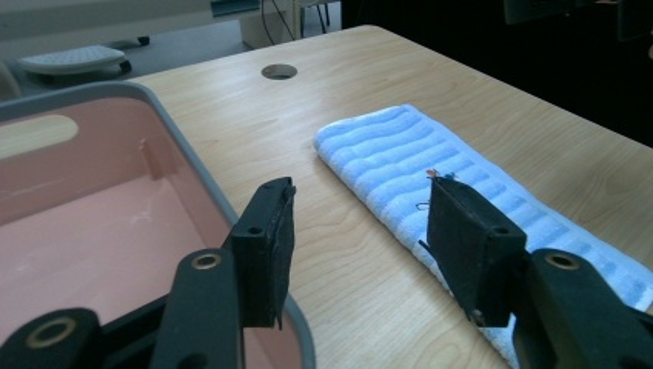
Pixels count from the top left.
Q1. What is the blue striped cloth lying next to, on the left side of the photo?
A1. A pink bin with a grey rim

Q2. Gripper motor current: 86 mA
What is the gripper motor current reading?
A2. The gripper motor current is 86 mA.

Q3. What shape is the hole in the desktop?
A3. The hole is round.

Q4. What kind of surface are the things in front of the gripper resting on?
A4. A light wood-grain tabletop

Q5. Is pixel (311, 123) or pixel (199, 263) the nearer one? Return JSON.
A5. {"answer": "pixel (199, 263)"}

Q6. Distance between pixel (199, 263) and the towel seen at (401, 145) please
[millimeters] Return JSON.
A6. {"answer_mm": 273}

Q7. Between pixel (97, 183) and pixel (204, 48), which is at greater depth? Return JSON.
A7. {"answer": "pixel (204, 48)"}

